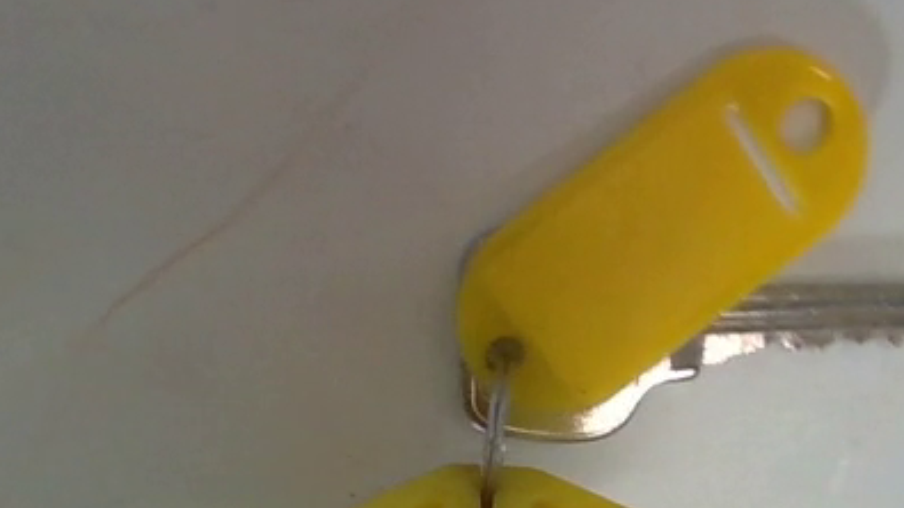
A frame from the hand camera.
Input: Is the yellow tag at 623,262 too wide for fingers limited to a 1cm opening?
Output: yes
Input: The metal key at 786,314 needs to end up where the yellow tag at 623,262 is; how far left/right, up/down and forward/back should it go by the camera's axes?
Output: left 2.0cm, up 0.7cm and back 0.8cm
